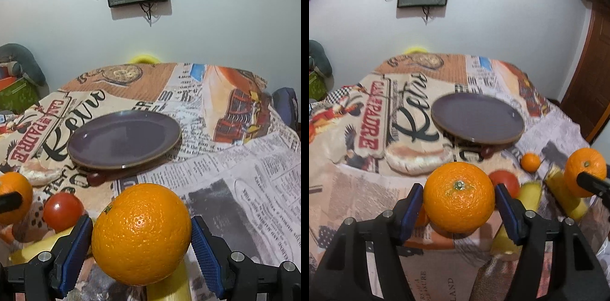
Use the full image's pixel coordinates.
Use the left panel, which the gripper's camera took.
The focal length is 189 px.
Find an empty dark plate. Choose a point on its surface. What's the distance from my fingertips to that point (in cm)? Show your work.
Where the fingertips would meet: at (140, 225), depth: about 12.9 cm
Empty dark plate: at (124, 142), depth: about 31.6 cm
Forward = object depth - fingertip depth = 31.6 - 12.9 = 18.7 cm
Right of the fingertips: about -2.7 cm
Down from the fingertips: about -8.9 cm
Distance = sqrt(forward^2 + right^2 + down^2) = sqrt(18.7^2 + (-2.7)^2 + (-8.9)^2) = 20.9 cm
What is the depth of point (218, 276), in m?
0.064
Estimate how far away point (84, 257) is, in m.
0.091
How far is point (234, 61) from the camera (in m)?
1.022
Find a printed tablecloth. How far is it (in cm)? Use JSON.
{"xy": [266, 185], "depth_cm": 21.2}
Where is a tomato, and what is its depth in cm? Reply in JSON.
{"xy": [63, 211], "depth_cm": 18.5}
